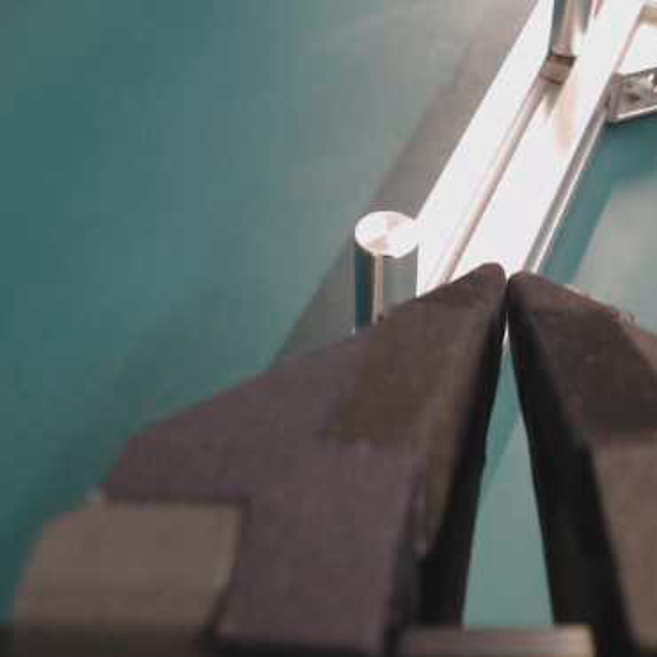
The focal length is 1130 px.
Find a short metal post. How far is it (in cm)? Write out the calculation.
Position in the image: (384, 233)
Edge pixels: (354, 269), (416, 269)
Size in the image = 416 - 354 = 62 px
Real size: about 1.2 cm
Depth = focal length * real size / size in the image = 1130 * 1.2 / 62 = 21.9 cm
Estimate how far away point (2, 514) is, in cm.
25.3
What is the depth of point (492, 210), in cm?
29.5
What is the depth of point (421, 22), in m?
0.39
